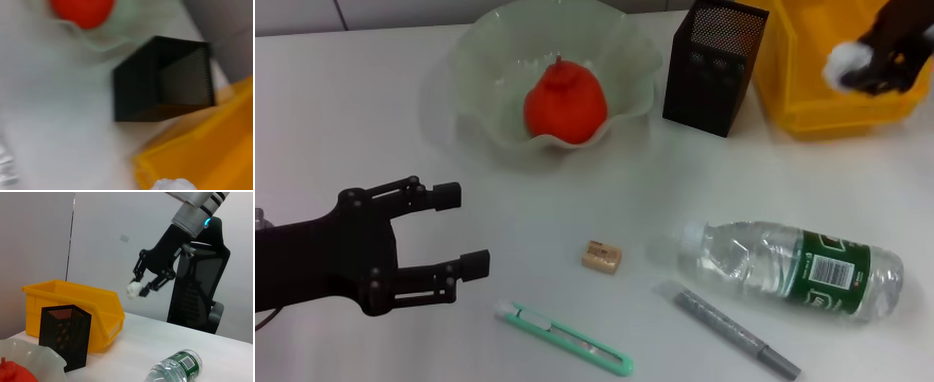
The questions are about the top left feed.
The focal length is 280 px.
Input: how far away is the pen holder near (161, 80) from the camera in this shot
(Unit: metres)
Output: 0.390 m
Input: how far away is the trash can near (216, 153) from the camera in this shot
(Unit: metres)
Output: 0.402 m
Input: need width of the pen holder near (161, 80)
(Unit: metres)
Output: 0.123 m
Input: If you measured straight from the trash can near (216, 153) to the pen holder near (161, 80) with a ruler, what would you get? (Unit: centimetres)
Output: 13.2 cm
